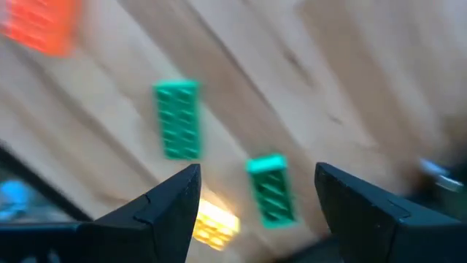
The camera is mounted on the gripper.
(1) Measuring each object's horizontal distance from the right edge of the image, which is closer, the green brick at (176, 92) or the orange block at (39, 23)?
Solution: the green brick
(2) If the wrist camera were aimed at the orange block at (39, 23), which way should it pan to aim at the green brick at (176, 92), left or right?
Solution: right
